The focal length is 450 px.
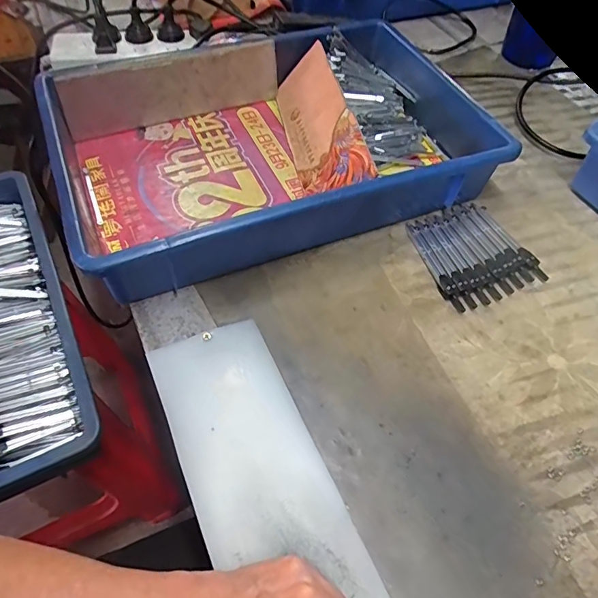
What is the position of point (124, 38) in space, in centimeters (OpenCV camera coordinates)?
(-21.2, -31.7, 55.3)

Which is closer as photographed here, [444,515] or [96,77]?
[444,515]

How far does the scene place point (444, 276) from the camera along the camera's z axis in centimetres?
43.2

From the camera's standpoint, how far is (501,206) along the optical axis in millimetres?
496

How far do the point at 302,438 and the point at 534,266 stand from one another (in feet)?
0.94

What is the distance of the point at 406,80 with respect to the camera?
574 mm

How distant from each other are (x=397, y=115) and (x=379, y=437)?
0.39 m

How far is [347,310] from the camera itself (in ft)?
1.35

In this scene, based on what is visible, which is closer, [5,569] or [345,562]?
[5,569]

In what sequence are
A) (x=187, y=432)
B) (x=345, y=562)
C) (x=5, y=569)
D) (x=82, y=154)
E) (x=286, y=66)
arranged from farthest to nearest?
(x=286, y=66) > (x=82, y=154) > (x=187, y=432) > (x=345, y=562) > (x=5, y=569)

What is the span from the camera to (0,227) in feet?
1.91

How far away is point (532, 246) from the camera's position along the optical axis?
467 mm

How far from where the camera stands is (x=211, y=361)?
14.21 inches

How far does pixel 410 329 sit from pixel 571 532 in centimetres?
18.6

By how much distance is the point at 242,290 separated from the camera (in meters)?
0.42

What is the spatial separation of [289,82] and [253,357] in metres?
0.36

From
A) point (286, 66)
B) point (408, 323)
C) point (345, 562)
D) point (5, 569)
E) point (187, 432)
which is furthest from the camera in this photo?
point (286, 66)

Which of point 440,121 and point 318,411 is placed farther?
point 440,121

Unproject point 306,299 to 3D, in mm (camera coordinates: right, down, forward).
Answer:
(7, 0, 415)

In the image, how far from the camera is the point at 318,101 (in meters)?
0.49

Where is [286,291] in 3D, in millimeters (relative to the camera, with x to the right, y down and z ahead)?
(-12, -7, 419)

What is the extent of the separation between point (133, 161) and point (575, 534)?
51.5 cm

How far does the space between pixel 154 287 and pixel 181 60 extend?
0.26 m
